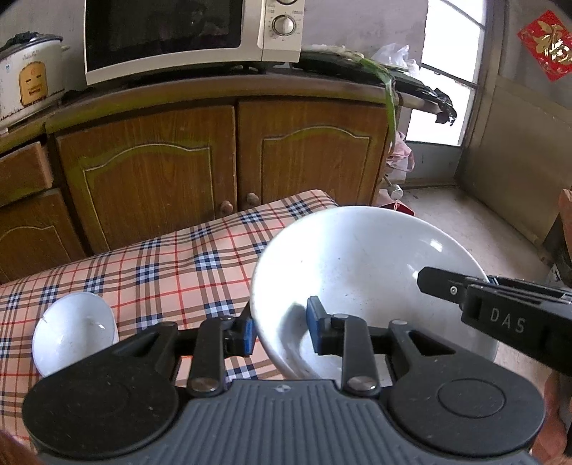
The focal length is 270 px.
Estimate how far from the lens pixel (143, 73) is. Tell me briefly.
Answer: Pixel (143, 73) has a depth from the camera of 16.0 in.
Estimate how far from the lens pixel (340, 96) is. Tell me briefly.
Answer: Pixel (340, 96) has a depth from the camera of 19.1 in.
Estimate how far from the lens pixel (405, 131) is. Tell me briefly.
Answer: Pixel (405, 131) has a depth from the camera of 47.6 in.
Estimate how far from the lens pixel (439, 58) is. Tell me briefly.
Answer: Pixel (439, 58) has a depth from the camera of 45.2 in.
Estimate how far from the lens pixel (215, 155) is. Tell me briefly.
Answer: Pixel (215, 155) has a depth from the camera of 19.4 in.
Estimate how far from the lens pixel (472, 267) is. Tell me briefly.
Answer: Pixel (472, 267) has a depth from the camera of 5.8 in.
